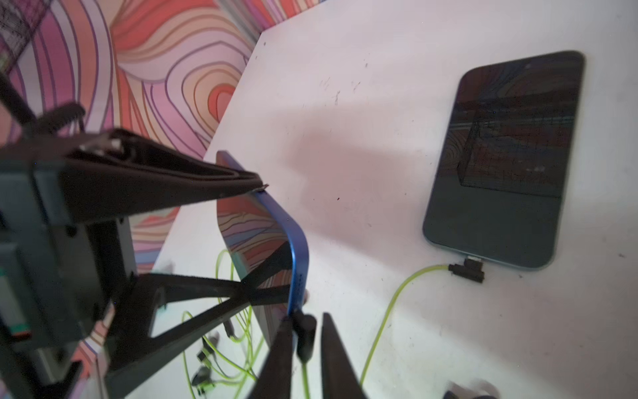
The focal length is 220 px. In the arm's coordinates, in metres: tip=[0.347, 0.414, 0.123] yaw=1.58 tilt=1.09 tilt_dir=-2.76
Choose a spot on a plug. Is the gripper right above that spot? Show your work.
Plug: at (306, 338)
Going straight down, the gripper lands at: (309, 326)
Offset right in the image ≈ -0.001 m
Offset up in the image ≈ -0.004 m
Image right, in the arm's axes = (cos(yaw), sin(yaw)) = (cos(1.58), sin(1.58)) = (-0.009, 1.000)
Image up, in the arm's axes = (-sin(yaw), cos(yaw)) = (-1.000, -0.009)
Move = offset right · image right + offset up · image up = -0.001 · (-0.009, 1.000) + (-0.004) · (-1.000, -0.009) = (0.004, -0.001) m
New position = tip + move = (0.347, 0.414) + (0.004, -0.001) = (0.351, 0.413) m
Distance to move = √(0.004² + (-0.001)²) = 0.004 m
Lined up (within 0.02 m)? 0.004 < 0.02, so yes
